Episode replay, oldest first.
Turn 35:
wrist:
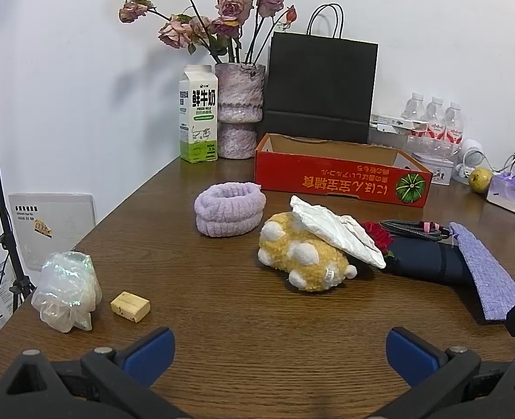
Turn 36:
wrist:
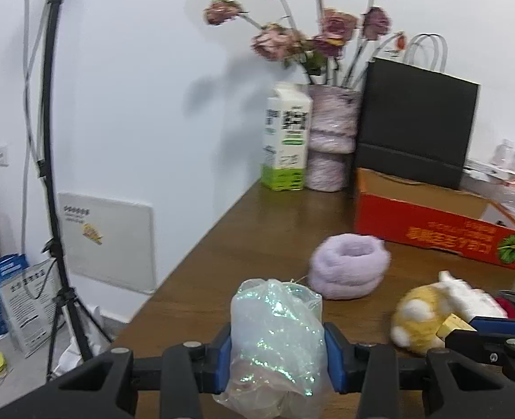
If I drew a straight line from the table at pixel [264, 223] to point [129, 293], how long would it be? around 815 mm
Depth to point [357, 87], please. around 759 mm
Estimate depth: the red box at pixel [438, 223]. around 472 mm
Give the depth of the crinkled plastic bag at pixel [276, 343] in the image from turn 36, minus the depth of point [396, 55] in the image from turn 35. -674 mm
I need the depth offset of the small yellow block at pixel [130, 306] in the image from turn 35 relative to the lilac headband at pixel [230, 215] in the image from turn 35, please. around -132 mm
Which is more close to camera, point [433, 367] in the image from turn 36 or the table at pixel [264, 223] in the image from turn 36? point [433, 367] in the image from turn 36
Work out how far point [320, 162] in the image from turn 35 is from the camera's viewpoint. around 569 mm
